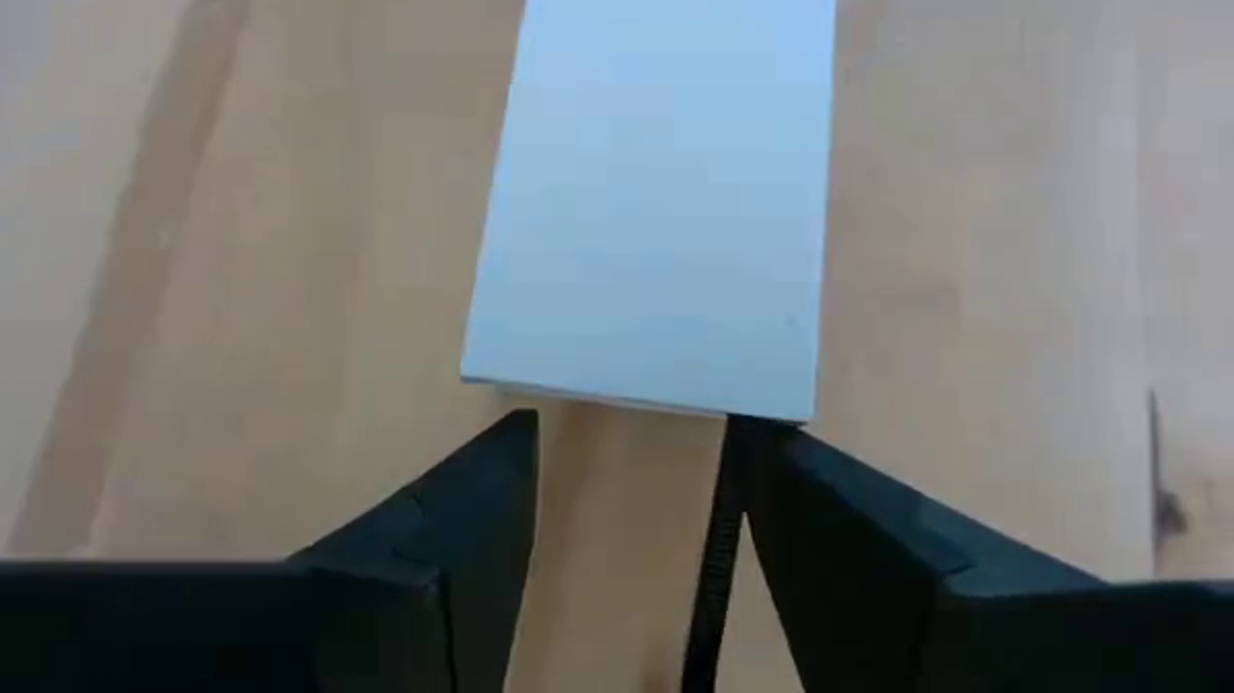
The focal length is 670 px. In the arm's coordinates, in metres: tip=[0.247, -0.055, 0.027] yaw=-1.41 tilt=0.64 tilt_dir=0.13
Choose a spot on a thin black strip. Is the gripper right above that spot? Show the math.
Thin black strip: pixel (708, 591)
Going straight down, the gripper lands at: (643, 446)
Offset right in the image ≈ 0.017 m
Offset up in the image ≈ -0.026 m
Image right, in the arm's axes = (cos(yaw), sin(yaw)) = (cos(-1.41), sin(-1.41)) = (0.160, -0.987)
Image up, in the arm's axes = (-sin(yaw), cos(yaw)) = (0.987, 0.160)
Move = offset right × image right + offset up × image up = 0.017 × (0.160, -0.987) + (-0.026) × (0.987, 0.160) = (-0.023, -0.021) m
Goal = tip + move = (0.247, -0.055) + (-0.023, -0.021) = (0.224, -0.076) m
Distance to move = √((-0.023)² + (-0.021)²) = 0.031 m
Lined up (within 0.02 m)? 0.031 ≥ 0.02, so no
